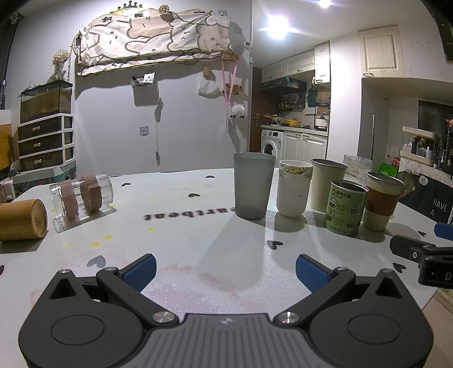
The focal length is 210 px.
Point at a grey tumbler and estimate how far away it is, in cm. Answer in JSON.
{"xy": [254, 169], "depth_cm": 34.7}
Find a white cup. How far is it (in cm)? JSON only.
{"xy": [294, 174], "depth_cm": 35.6}
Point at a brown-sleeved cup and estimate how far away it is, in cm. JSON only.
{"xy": [386, 189], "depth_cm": 30.4}
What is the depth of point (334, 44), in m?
1.466
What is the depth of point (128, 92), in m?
1.023
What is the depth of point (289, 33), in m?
1.583
